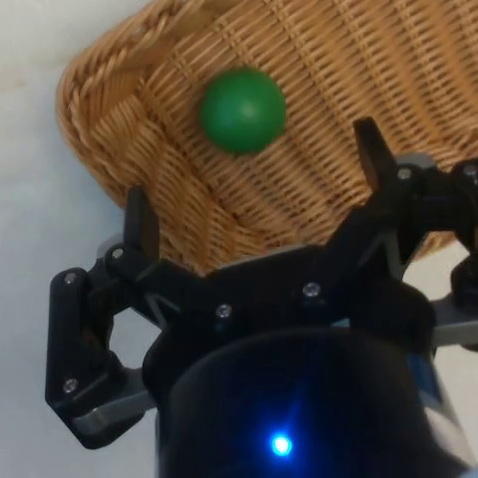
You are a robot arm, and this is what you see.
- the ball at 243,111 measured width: 4.5 cm
